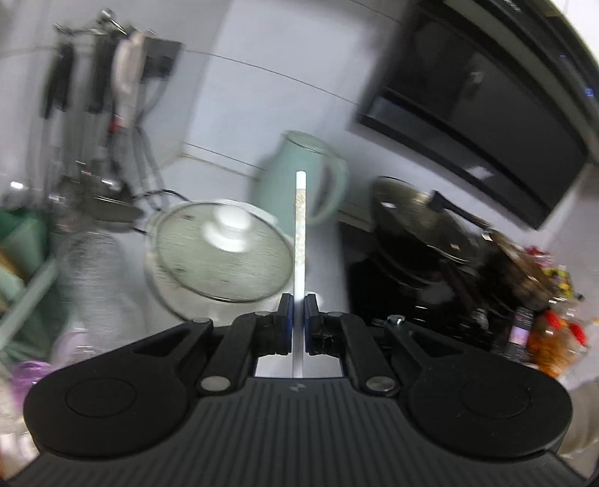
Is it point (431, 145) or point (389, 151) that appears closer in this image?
point (431, 145)

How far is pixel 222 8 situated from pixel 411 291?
0.93 metres

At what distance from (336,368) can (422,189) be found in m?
0.69

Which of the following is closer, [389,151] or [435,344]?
[435,344]

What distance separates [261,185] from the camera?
0.65 m

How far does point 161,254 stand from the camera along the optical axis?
0.25 m

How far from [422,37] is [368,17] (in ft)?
0.56

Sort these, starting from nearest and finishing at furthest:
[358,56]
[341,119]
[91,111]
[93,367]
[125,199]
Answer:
[93,367], [91,111], [125,199], [358,56], [341,119]

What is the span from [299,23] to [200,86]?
0.35m

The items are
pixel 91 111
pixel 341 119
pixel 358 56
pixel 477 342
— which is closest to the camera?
pixel 91 111

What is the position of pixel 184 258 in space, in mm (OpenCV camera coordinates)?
(-110, 21, 255)

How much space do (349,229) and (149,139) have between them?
61.7cm

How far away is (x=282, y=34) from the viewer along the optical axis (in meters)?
0.65

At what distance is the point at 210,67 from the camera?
27.84 inches

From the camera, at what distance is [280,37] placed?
2.161 ft

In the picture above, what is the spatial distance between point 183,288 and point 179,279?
0.035ft

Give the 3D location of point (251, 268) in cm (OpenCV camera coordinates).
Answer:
(-4.8, 3.2, 27.9)

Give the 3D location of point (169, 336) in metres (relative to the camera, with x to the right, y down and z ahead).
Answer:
(-0.042, 0.032, 0.080)

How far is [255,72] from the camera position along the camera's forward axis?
0.72 meters

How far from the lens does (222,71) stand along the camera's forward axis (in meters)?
0.72

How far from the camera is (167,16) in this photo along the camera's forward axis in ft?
1.25

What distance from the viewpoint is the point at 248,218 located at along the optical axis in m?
0.29

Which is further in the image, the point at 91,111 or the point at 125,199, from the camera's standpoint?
the point at 125,199
